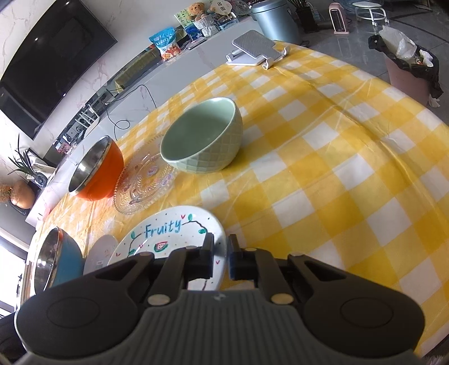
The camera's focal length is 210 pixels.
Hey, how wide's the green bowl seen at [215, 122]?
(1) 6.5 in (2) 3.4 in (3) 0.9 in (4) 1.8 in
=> 2
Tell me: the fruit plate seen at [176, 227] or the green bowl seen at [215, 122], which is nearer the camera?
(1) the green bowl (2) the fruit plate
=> 2
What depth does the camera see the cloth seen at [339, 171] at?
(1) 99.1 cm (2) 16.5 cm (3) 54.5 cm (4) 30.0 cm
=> 2
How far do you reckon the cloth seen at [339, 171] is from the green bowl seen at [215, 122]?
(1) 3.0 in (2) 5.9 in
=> 2
